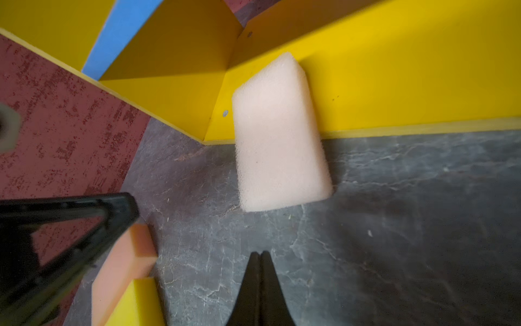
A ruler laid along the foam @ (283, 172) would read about 11.1 cm.
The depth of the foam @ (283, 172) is 13.2 cm.
